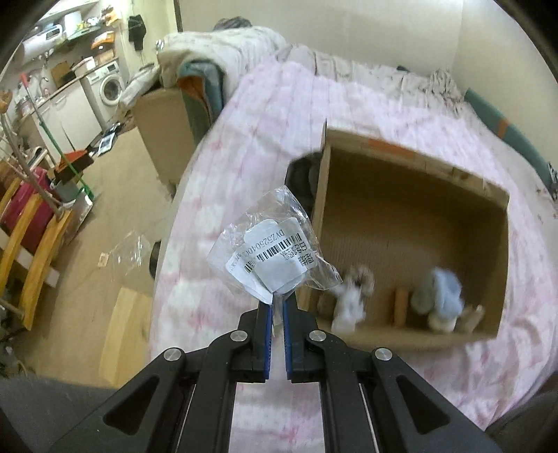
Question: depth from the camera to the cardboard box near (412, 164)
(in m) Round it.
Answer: 0.19

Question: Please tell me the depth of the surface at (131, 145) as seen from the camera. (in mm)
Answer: 1408

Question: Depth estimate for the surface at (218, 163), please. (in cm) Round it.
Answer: 39

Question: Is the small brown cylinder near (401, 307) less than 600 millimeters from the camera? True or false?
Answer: True.

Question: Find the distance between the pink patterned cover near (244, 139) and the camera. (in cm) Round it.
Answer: 41

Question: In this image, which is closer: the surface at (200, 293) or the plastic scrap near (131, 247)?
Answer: surface at (200, 293)

